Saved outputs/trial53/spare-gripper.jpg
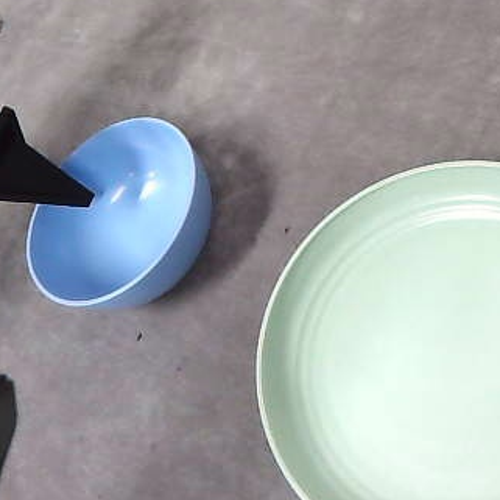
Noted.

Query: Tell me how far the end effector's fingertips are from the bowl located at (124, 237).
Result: 0.395 m
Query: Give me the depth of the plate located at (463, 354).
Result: 0.353 m
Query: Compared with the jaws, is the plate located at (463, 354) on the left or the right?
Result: right
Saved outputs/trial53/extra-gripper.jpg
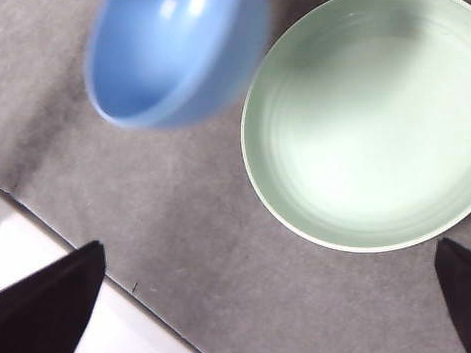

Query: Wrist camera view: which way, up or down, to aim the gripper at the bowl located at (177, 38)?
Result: up
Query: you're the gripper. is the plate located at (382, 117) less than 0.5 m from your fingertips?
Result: yes
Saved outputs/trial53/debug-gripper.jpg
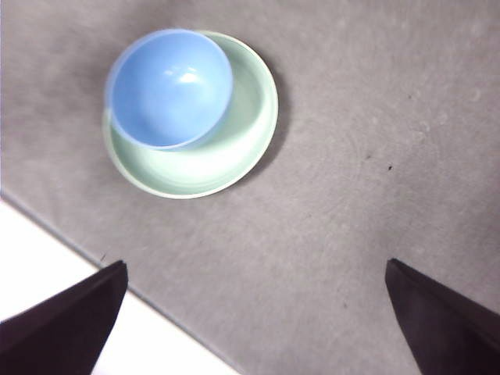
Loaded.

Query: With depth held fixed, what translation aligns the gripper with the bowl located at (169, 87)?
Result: left 0.102 m, up 0.031 m
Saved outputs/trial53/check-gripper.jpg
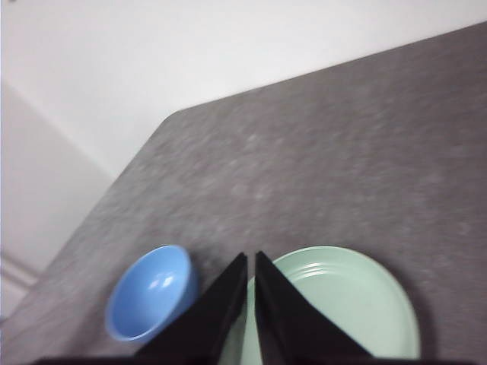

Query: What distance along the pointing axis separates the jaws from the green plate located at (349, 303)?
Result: 0.181 m
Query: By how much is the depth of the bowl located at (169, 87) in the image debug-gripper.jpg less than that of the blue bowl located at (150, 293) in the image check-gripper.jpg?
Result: 0.104 m
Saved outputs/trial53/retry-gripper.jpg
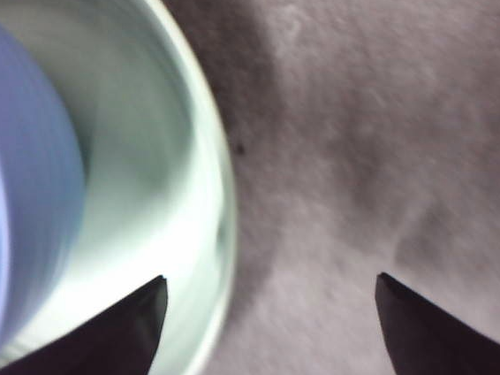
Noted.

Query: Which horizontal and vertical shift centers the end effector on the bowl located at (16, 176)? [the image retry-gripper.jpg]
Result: left 0.065 m, up 0.039 m
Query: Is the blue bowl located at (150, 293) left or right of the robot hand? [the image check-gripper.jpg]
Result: left
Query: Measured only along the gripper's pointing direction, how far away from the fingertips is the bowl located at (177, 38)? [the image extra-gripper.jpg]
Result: 0.268 m
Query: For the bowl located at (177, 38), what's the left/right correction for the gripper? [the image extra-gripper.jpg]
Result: left 0.075 m
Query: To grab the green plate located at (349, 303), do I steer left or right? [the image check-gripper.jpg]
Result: right
